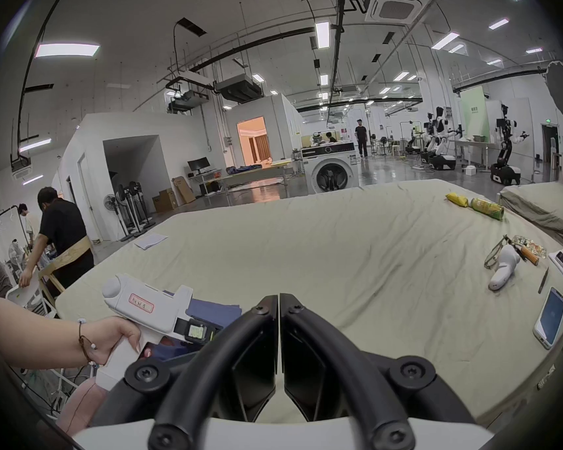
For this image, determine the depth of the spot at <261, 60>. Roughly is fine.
5.9 metres, roughly.
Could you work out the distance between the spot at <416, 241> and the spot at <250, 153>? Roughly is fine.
I get 7.4 metres.
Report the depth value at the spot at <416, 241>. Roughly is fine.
Its depth is about 0.4 metres.
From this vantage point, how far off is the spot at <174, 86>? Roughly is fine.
The camera is 4.2 metres from the spot at <174, 86>.
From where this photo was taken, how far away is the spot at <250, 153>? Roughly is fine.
It's about 7.0 metres away.
